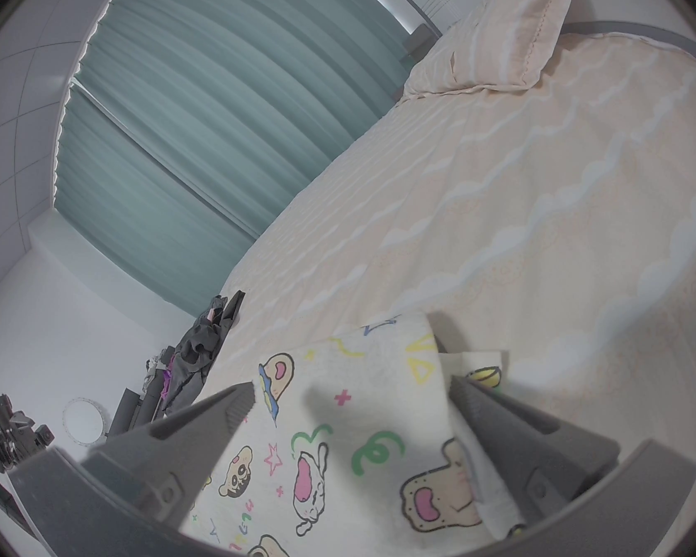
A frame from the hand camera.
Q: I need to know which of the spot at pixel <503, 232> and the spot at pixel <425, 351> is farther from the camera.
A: the spot at pixel <503, 232>
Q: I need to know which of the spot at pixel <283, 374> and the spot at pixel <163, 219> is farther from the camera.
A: the spot at pixel <163, 219>
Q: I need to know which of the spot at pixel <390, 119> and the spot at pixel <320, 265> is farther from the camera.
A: the spot at pixel <390, 119>
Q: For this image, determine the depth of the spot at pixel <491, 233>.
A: around 12.7 centimetres
